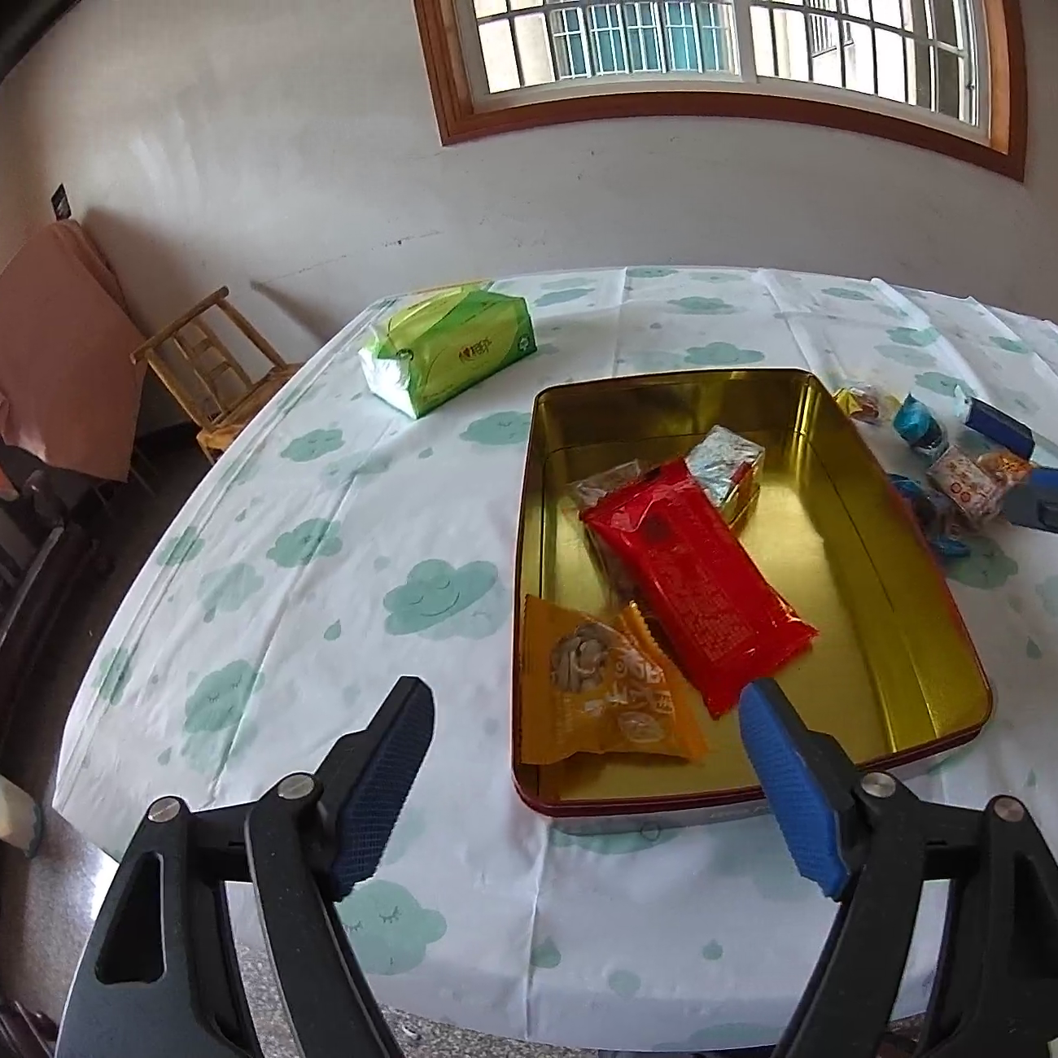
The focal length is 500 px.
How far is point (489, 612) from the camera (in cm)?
24.8
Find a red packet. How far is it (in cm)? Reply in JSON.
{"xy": [732, 630], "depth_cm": 20.6}
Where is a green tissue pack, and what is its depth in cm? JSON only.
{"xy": [437, 347], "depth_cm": 36.5}
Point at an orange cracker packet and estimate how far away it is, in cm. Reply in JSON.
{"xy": [600, 688], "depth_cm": 18.2}
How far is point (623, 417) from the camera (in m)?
0.304
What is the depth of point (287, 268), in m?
1.172
